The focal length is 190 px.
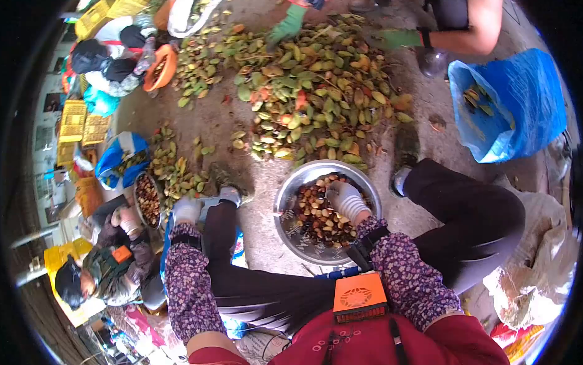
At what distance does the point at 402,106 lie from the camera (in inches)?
21.48

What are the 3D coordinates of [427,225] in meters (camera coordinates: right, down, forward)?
(0.517, 0.156, 0.575)

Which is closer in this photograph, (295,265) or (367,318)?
(367,318)

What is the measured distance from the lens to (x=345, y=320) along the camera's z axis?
8.97 inches

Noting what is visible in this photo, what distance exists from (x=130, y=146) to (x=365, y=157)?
1.287 m

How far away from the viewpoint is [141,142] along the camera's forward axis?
0.905 metres

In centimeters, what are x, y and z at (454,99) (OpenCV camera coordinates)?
(60.2, -32.0, 46.1)

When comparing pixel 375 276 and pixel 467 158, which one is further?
pixel 467 158

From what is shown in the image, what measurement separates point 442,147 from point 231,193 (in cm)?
80.1

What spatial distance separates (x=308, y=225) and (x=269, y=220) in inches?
6.71

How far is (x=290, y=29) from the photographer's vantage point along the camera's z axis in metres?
0.495

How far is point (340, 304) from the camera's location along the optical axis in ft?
0.833

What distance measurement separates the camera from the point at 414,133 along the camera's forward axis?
526mm

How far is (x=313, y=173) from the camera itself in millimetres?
674

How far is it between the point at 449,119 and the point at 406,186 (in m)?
0.347

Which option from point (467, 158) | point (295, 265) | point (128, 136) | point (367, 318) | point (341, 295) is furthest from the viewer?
point (128, 136)

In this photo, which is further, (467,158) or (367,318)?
(467,158)

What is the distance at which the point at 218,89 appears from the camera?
2.495 feet

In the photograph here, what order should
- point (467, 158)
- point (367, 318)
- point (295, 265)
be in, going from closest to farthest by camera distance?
1. point (367, 318)
2. point (467, 158)
3. point (295, 265)

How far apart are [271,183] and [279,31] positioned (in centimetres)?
57.4

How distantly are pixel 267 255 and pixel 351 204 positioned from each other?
0.539 m

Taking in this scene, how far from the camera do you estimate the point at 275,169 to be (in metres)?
0.726

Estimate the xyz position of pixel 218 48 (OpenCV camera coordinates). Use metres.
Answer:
(-0.359, -0.660, 0.719)
